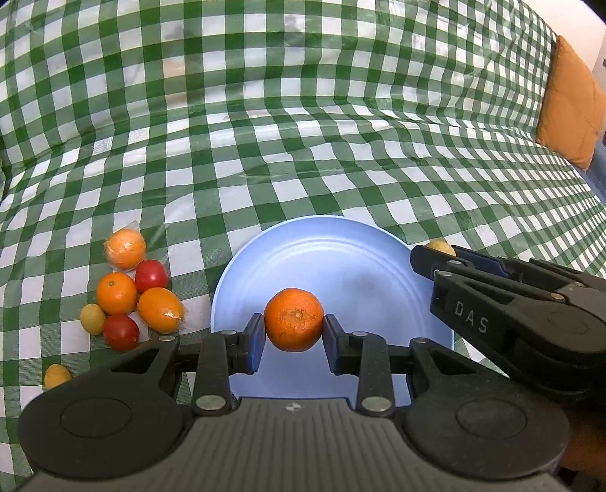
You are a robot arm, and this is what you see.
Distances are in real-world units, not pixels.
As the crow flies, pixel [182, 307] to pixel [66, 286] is 13.7cm.
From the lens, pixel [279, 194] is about 30.3cm away.
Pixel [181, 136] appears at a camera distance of 34.0cm.
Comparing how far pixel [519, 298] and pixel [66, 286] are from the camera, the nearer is pixel [519, 298].
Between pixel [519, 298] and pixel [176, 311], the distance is 21.6cm.
